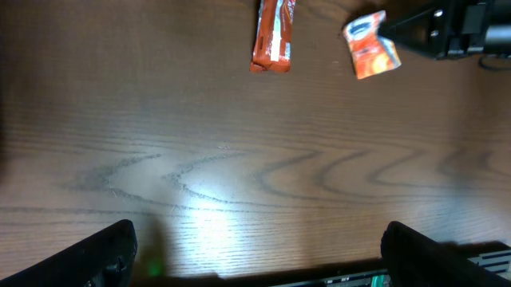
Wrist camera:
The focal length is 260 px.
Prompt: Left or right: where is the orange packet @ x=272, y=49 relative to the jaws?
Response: right

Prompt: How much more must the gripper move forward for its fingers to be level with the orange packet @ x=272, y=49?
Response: approx. 25.5 centimetres

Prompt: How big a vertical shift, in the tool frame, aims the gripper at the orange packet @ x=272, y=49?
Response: 3.9 centimetres up

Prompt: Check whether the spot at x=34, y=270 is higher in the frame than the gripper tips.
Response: no

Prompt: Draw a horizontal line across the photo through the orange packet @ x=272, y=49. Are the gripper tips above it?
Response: no

